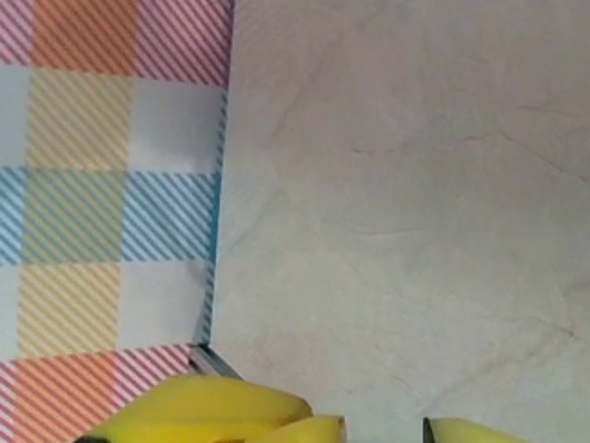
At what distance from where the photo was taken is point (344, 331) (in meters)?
0.476

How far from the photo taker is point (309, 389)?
519mm

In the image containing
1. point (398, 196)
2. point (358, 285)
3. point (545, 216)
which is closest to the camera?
point (545, 216)

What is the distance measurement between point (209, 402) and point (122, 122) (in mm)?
560

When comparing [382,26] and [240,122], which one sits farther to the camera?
[240,122]

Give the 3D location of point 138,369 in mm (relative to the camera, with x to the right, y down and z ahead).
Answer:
(-151, 144, 726)

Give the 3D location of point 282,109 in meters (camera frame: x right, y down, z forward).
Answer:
(-0.009, -0.088, 0.560)

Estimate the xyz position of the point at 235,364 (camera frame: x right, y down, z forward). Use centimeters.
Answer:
(-5.1, 12.4, 63.9)

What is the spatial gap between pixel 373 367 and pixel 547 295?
156mm

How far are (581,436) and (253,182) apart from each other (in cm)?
37.2

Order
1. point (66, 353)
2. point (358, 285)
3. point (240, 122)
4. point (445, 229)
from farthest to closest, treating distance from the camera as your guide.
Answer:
point (66, 353) → point (240, 122) → point (358, 285) → point (445, 229)

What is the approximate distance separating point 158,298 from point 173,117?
0.584ft

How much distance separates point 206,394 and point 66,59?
0.554 meters

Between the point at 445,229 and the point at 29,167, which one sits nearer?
the point at 445,229

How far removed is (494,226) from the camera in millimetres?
345

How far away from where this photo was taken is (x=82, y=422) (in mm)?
711

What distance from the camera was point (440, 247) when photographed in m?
0.384

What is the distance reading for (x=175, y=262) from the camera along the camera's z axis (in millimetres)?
722

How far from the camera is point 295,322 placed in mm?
539

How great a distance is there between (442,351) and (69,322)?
418 millimetres

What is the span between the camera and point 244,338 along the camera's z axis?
2.053 feet

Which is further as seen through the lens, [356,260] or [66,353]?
[66,353]

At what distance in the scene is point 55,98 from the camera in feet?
2.119
